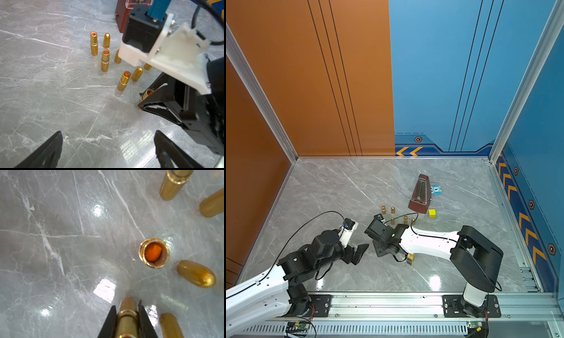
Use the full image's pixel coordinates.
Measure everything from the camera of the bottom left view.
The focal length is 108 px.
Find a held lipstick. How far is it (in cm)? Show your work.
Location: (127, 324)
Endpoints: (116, 322), (139, 322)
Size in the image = 139 - 116 = 23 px
True size ≈ 1.5 cm
Depth = focal length × true size / size in the image = 108 × 1.5 / 23 = 7.0 cm
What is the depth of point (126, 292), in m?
0.125
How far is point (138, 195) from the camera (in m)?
0.121
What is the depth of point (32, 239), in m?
0.134
